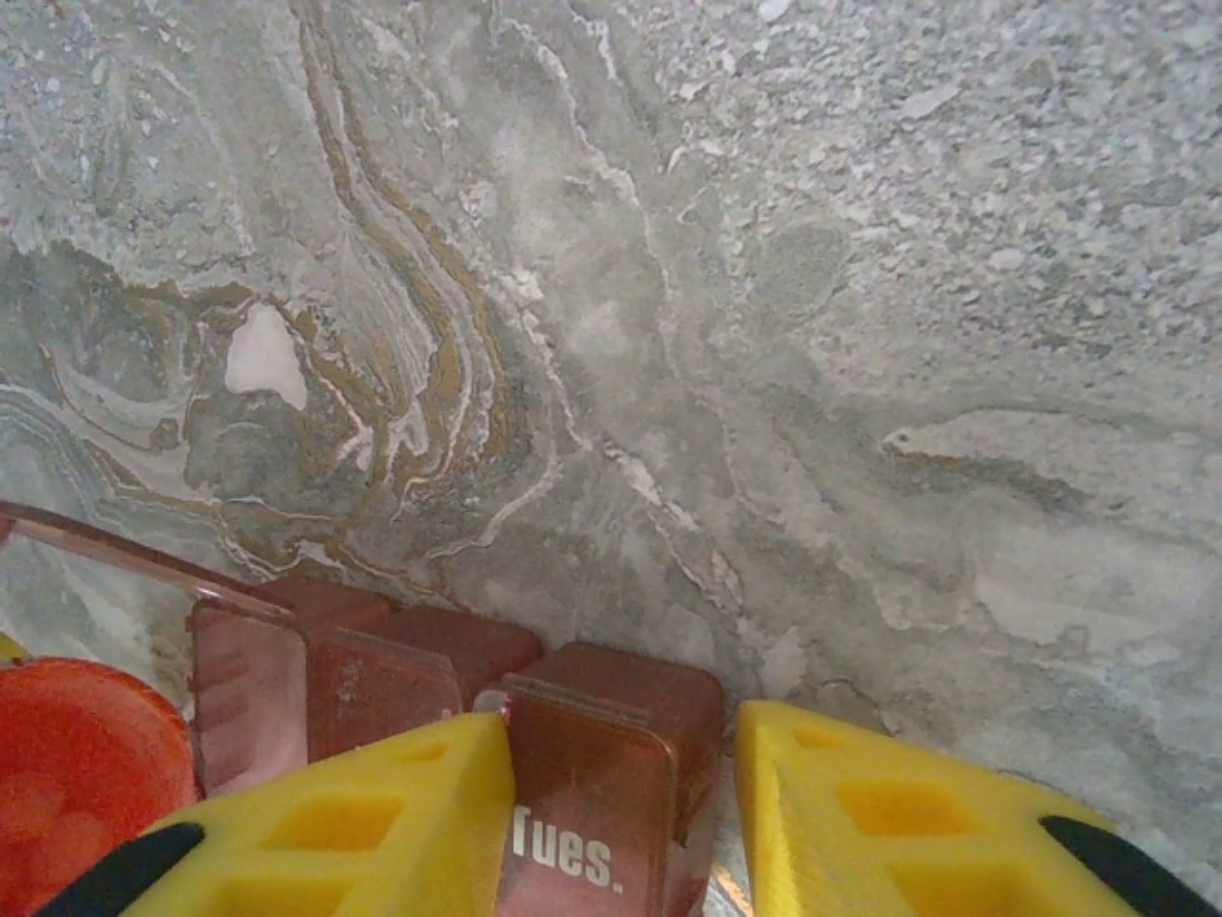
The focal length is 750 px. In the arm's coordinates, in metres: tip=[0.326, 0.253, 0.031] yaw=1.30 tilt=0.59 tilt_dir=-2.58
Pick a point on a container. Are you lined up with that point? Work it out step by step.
Container: pixel (613, 726)
Where the gripper would land: (622, 741)
Error right in the picture ≈ 0.001 m
Error up in the picture ≈ 0.003 m
Picture right, in the arm's axes = (cos(yaw), sin(yaw)) = (cos(1.30), sin(1.30)) = (0.267, 0.964)
Picture up, in the arm's axes = (-sin(yaw), cos(yaw)) = (-0.964, 0.267)
Move = error right * picture right + error up * picture up = 0.001 * (0.267, 0.964) + 0.003 * (-0.964, 0.267) = (-0.003, 0.002) m
Goal = tip + move = (0.326, 0.253) + (-0.003, 0.002) = (0.323, 0.255) m
Distance to move = sqrt((-0.003)^2 + 0.002^2) = 0.004 m
Lined up (within 0.02 m)? 0.004 < 0.02, so yes
